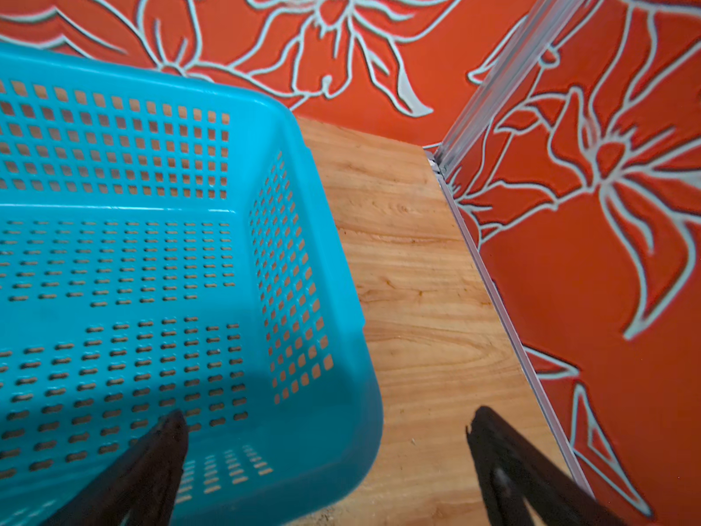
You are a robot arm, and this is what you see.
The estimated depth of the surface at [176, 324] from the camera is 22 centimetres.
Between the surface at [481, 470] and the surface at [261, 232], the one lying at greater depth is the surface at [261, 232].
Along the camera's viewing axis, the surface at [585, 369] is 36 centimetres out.
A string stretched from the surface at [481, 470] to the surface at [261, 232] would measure 22 centimetres.
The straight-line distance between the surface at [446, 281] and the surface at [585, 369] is 18 centimetres.
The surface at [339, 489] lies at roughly 12 centimetres from the camera.
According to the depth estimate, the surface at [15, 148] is 19 centimetres from the camera.
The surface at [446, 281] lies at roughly 36 centimetres from the camera.
